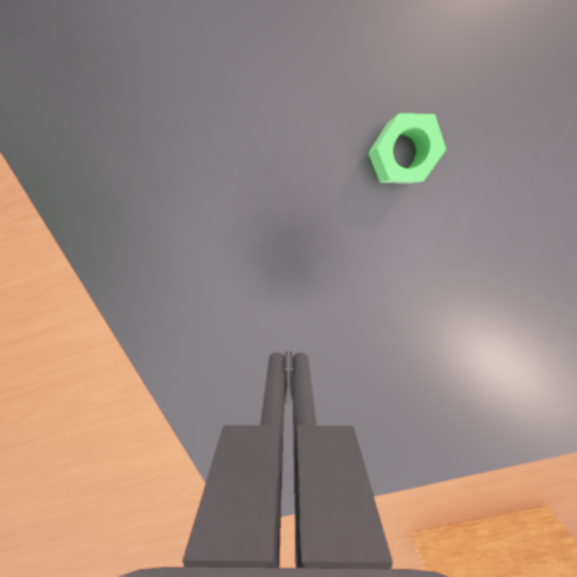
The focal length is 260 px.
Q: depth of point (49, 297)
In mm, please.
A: 1112 mm
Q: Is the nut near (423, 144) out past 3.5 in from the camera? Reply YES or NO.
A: YES
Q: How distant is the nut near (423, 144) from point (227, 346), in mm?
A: 220 mm
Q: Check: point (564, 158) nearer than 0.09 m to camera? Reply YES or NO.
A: NO
